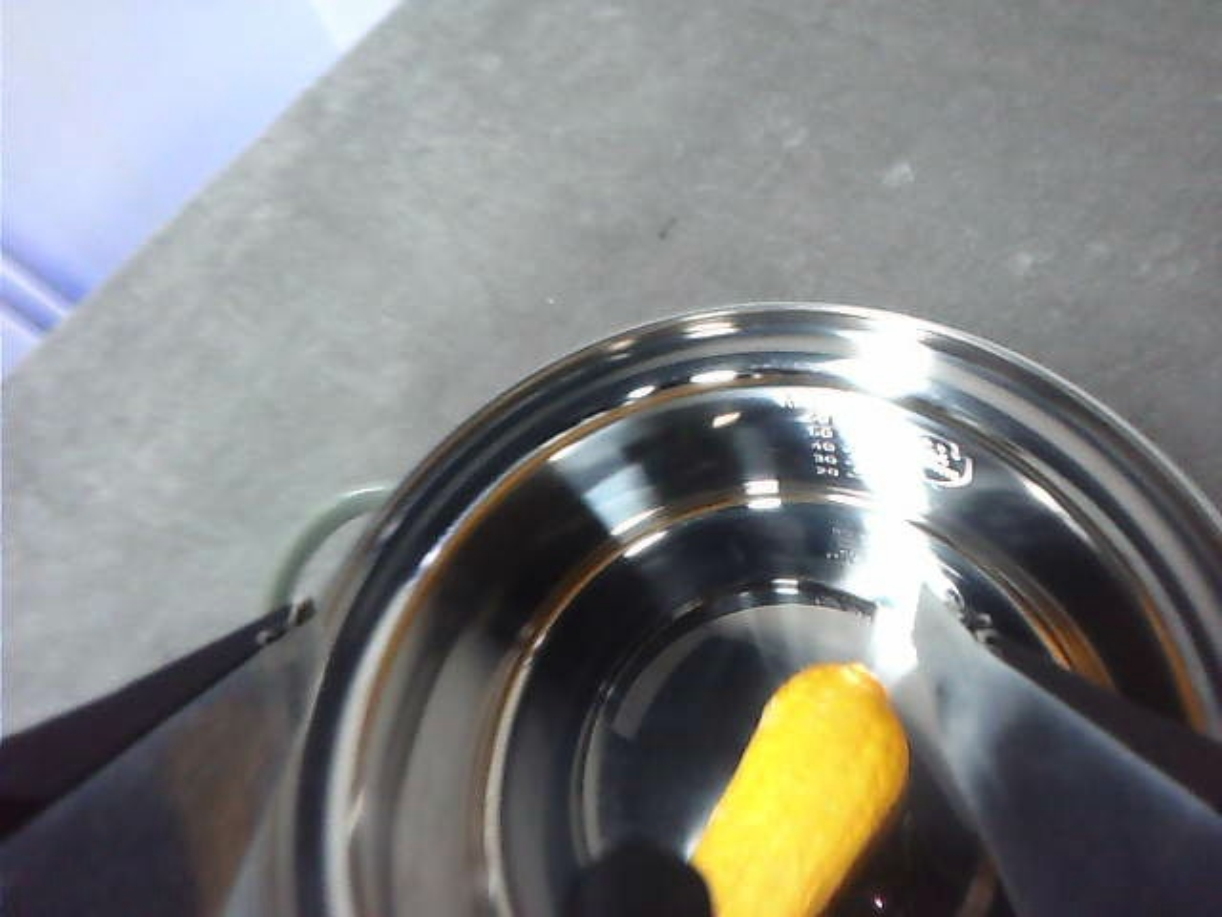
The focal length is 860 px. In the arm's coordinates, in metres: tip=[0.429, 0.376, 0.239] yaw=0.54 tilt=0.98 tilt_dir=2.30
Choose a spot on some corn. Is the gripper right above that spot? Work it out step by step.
Corn: pixel (816, 784)
Spot straight below the gripper: (741, 795)
Offset right in the image ≈ 0.021 m
Offset up in the image ≈ 0.002 m
Image right, in the arm's axes = (cos(yaw), sin(yaw)) = (cos(0.54), sin(0.54)) = (0.858, 0.514)
Image up, in the arm's axes = (-sin(yaw), cos(yaw)) = (-0.514, 0.858)
Move = offset right × image right + offset up × image up = 0.021 × (0.858, 0.514) + 0.002 × (-0.514, 0.858) = (0.017, 0.013) m
Goal = tip + move = (0.429, 0.376) + (0.017, 0.013) = (0.446, 0.389) m
Length of the move = √(0.017² + 0.013²) = 0.021 m
Lined up (within 0.02 m)? 0.021 ≥ 0.02, so no
